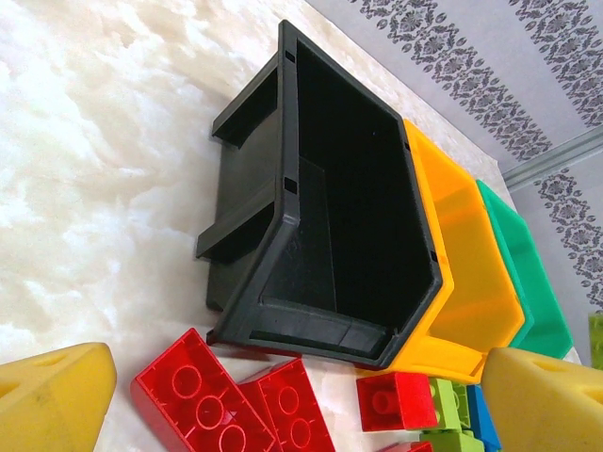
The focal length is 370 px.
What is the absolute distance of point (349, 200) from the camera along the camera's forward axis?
287 millimetres

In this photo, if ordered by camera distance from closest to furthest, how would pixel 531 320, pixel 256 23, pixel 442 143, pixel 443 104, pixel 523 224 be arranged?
pixel 531 320 < pixel 256 23 < pixel 523 224 < pixel 442 143 < pixel 443 104

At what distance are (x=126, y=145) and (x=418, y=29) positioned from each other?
0.469m

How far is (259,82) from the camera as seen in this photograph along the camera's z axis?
21.5 cm

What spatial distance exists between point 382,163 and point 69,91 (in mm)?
202

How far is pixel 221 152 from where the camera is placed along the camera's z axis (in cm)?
25.1

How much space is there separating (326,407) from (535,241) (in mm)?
773

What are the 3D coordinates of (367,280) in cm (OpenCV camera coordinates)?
(4.8, 3.4, 24.7)

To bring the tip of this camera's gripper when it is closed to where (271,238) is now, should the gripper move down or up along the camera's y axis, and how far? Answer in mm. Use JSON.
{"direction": "up", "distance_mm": 30}

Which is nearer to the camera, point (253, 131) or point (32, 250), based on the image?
point (32, 250)

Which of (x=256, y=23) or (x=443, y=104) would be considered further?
(x=443, y=104)

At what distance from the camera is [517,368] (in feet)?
0.264

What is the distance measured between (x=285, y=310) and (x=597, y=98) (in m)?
0.796

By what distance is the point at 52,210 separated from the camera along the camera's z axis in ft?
0.538

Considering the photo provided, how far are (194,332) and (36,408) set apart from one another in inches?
3.69

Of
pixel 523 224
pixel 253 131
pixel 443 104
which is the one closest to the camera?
pixel 253 131

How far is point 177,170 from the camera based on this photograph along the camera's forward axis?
22.0 centimetres

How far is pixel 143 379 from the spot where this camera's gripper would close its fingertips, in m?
0.080

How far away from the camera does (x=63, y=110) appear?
7.37 inches

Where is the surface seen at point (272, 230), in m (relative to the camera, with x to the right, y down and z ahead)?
(-0.009, 0.000, 0.148)

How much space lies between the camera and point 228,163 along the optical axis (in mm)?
237

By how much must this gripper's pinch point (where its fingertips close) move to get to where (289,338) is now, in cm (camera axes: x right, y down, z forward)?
(-0.4, 2.0, 8.9)

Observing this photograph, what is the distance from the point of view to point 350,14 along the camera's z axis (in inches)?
19.10

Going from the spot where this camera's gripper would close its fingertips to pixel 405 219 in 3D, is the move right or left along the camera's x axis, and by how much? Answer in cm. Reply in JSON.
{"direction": "right", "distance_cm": 7.0}

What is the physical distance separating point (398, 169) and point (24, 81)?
0.222 meters

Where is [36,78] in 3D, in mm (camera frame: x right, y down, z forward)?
(-130, -76, 184)

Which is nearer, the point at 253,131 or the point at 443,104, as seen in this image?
the point at 253,131
